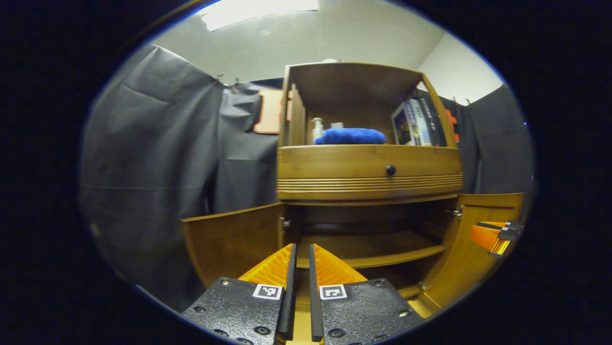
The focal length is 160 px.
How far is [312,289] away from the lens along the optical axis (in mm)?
67

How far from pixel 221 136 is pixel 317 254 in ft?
2.52

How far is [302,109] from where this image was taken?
2.379ft

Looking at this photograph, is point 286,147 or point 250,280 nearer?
point 250,280

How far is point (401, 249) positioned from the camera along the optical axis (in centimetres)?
38.5

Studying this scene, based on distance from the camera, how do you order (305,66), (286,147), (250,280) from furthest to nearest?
(305,66), (286,147), (250,280)

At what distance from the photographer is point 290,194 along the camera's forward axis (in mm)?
355

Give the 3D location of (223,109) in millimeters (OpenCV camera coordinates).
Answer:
(-473, -429, 722)

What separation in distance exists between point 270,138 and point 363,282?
2.545ft

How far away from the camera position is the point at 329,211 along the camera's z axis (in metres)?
0.65

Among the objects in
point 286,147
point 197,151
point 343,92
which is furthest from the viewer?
point 343,92

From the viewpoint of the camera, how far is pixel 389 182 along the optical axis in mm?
309

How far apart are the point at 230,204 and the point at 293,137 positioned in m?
0.43

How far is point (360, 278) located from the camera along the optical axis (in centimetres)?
7.7

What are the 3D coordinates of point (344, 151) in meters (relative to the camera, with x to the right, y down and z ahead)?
(0.092, -0.062, 0.340)

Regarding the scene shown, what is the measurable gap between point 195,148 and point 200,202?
0.26 metres

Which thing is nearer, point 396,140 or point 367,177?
point 367,177

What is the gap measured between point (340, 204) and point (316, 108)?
649 mm

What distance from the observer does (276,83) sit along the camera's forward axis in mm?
803

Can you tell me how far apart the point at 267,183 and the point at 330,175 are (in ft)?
1.46

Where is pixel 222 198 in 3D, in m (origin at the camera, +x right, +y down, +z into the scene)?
(-0.370, 0.118, 0.604)

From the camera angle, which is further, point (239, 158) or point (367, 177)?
point (239, 158)

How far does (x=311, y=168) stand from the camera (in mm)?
353
